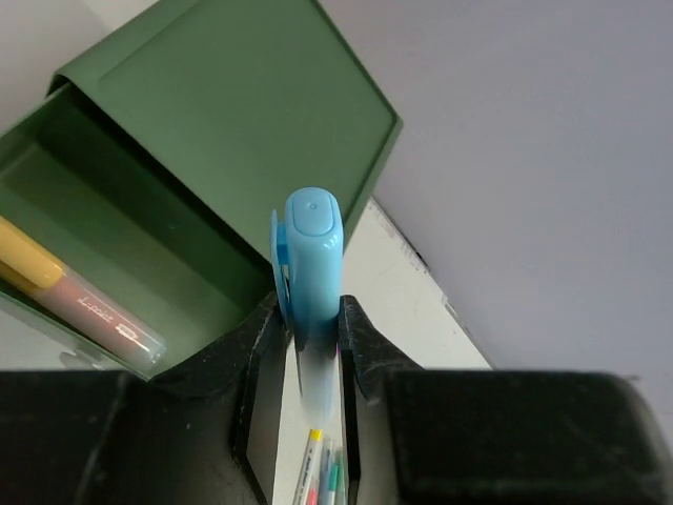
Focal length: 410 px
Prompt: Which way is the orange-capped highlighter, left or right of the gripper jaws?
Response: left

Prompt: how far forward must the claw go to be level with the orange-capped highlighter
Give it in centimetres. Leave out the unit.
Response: 4.6

